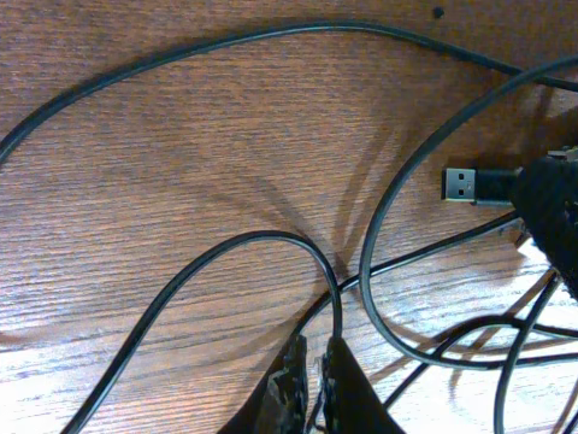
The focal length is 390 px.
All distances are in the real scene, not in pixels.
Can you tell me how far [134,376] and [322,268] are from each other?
0.08m

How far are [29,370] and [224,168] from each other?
4.02 inches

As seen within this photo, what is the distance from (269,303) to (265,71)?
0.09 metres

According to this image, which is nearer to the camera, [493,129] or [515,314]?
[493,129]

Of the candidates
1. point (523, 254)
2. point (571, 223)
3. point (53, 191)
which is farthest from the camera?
point (523, 254)

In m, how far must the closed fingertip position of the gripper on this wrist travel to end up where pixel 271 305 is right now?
0.06

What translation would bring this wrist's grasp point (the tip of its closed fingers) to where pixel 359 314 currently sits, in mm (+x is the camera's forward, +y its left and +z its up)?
(65, -22, -6)

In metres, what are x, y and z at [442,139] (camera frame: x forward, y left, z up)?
(0.143, -0.058, 0.029)

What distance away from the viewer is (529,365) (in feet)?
0.59

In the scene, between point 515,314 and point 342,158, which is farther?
point 515,314

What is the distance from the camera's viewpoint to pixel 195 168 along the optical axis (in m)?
0.14

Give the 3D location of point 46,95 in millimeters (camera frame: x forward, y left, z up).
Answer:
(126, 74, 37)

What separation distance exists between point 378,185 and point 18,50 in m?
0.12

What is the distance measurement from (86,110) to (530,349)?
21.0 centimetres

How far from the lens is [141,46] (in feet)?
0.41

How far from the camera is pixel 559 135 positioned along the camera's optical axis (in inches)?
5.90

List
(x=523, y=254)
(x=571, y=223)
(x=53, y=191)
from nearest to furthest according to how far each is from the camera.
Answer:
(x=571, y=223)
(x=53, y=191)
(x=523, y=254)

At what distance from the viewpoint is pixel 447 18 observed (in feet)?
0.44

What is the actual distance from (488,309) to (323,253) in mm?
83

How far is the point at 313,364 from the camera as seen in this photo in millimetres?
164

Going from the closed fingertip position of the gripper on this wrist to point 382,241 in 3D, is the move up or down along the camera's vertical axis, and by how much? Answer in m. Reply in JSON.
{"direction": "up", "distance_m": 0.024}

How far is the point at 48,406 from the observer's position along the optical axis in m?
0.15

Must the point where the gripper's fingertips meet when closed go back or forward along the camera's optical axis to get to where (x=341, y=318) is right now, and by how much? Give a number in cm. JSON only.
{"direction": "forward", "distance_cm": 6.3}

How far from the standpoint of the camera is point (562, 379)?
0.19 meters

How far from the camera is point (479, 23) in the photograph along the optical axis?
0.442ft

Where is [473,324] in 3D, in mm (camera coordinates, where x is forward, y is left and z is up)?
(169, -84, -49)
